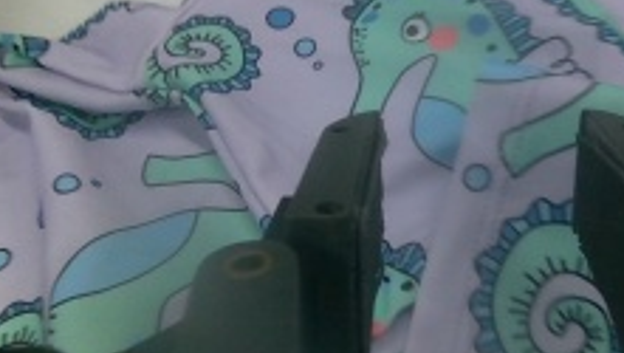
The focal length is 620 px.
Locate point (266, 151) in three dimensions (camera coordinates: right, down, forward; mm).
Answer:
(-11, -7, 164)

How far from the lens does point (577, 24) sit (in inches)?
6.04

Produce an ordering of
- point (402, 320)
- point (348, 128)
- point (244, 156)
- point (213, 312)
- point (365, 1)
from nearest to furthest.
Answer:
point (213, 312) → point (348, 128) → point (402, 320) → point (244, 156) → point (365, 1)

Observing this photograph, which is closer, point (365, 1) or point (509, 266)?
point (509, 266)

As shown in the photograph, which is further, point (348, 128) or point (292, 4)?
point (292, 4)

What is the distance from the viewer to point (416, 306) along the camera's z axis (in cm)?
13.8

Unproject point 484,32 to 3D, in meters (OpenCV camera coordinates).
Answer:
(0.048, -0.040, 0.164)

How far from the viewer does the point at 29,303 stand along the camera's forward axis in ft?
0.557

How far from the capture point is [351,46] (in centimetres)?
18.0

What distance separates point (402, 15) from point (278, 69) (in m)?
0.040

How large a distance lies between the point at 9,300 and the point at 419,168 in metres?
0.107

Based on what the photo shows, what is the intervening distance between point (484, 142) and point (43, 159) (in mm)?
118

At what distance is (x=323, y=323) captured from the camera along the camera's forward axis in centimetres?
7.8

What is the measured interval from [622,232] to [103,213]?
0.133 metres

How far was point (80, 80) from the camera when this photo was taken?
0.193m

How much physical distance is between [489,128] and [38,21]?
0.539 ft

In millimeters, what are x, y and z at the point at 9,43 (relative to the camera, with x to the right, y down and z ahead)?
(-88, -40, 198)

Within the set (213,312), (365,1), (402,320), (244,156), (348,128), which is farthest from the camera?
(365,1)

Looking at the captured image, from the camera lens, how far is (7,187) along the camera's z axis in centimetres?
19.1

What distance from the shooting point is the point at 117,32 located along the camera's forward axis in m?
0.198

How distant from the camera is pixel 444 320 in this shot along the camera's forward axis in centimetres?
13.7

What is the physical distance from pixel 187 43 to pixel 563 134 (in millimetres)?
108
